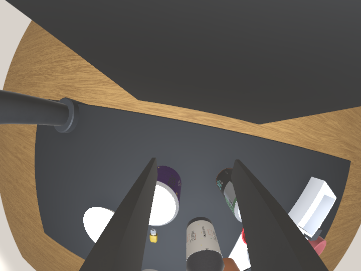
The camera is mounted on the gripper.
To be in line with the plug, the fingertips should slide 8 cm left.
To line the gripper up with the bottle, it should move 2 cm right and 17 cm down.
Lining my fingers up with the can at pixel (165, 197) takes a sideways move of 3 cm left.
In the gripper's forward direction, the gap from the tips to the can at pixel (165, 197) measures 4 cm.
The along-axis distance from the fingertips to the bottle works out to 1 cm.
